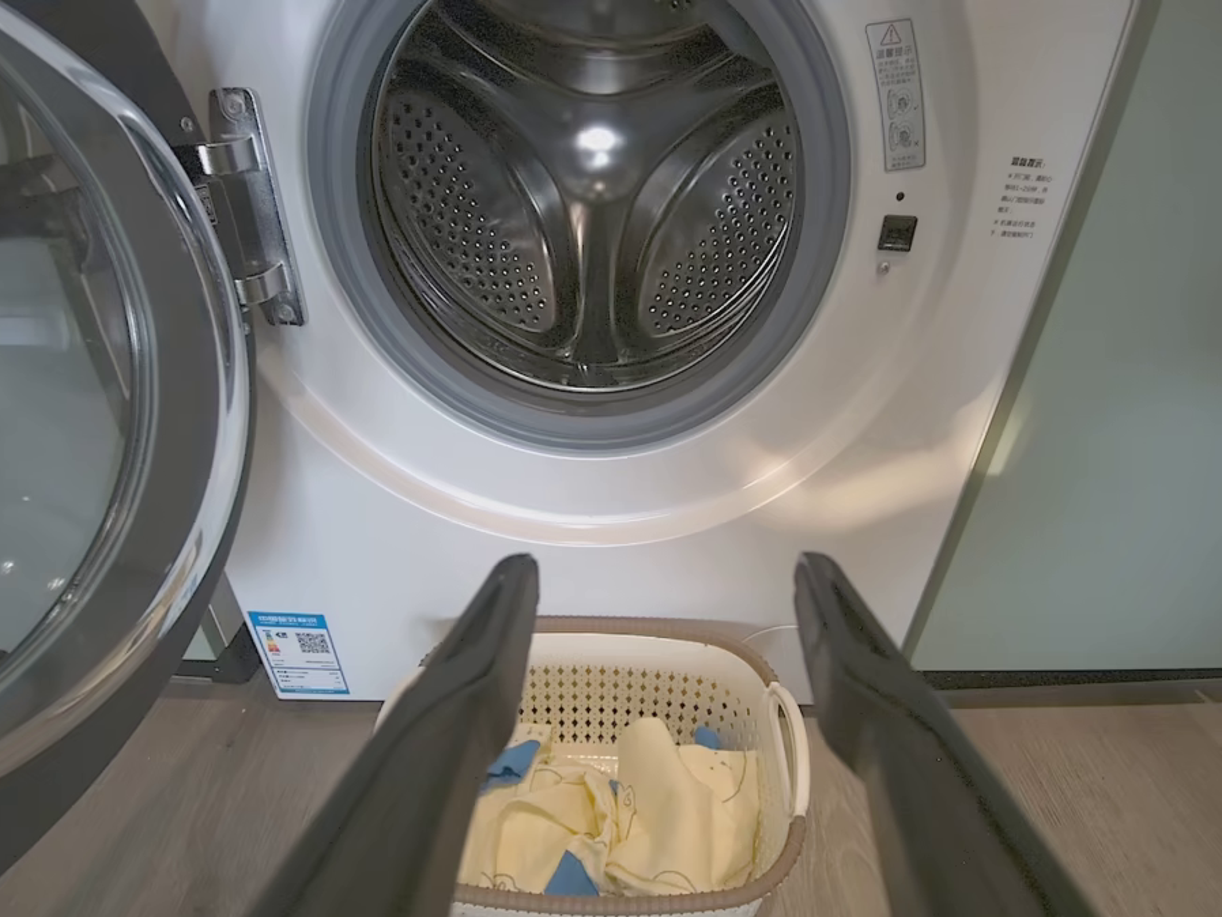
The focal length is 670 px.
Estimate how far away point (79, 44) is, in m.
0.264
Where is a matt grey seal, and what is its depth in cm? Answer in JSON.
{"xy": [336, 274], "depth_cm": 42.4}
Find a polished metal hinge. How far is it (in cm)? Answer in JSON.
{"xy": [256, 203], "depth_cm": 39.4}
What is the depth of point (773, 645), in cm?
61.8
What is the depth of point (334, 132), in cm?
37.7
